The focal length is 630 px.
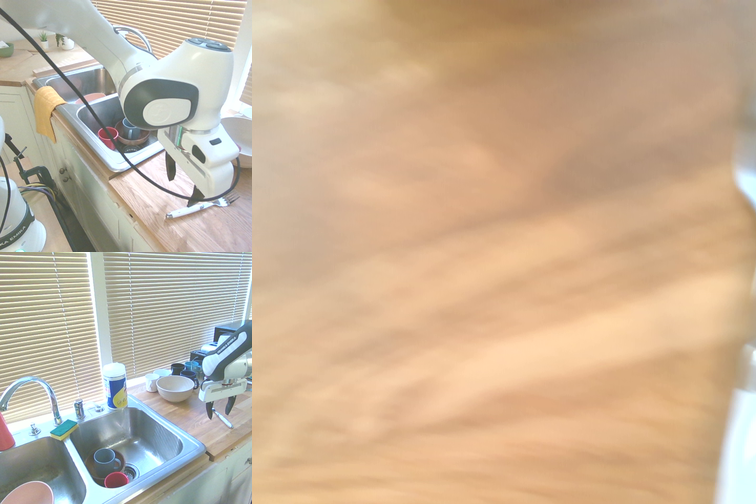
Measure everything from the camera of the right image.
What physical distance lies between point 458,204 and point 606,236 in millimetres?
43

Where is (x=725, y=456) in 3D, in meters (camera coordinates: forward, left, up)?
(0.180, -0.061, -0.057)

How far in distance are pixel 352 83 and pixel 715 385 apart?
0.134m

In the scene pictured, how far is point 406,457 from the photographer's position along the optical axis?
0.578ft

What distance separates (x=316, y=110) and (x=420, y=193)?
0.038 m

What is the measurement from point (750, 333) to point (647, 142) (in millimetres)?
62

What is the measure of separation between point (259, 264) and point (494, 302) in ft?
0.219

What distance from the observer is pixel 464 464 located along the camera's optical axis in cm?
17.7

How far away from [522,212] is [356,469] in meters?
0.084

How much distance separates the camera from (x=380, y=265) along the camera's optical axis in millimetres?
180

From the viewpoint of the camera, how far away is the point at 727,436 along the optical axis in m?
0.180

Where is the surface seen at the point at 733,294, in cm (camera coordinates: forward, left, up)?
(18.3, -6.5, -1.2)

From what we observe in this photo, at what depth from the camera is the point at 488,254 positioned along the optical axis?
18.1cm

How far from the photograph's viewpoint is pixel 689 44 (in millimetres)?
188

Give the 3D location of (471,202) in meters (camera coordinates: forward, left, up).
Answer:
(0.182, 0.009, 0.014)

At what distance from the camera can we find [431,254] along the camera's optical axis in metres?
0.181

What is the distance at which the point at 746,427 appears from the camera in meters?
0.180

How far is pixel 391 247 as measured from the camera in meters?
0.180
